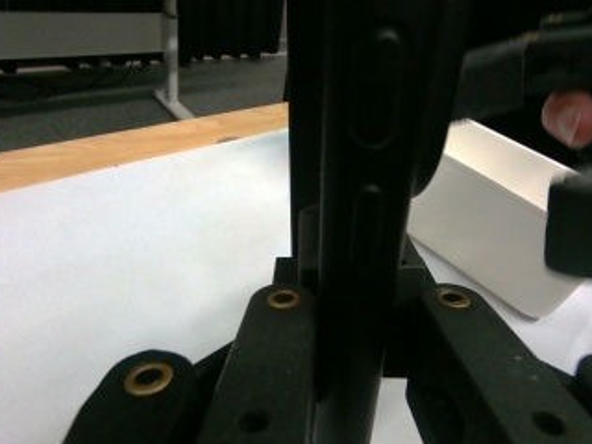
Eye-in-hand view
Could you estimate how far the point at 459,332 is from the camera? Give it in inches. 2.5 inches.
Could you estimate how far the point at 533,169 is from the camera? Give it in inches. 14.2 inches.
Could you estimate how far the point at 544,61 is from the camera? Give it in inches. 5.4 inches.
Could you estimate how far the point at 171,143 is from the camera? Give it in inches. 18.9 inches.
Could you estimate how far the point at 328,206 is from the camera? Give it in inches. 2.4 inches.
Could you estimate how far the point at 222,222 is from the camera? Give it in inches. 13.9 inches.
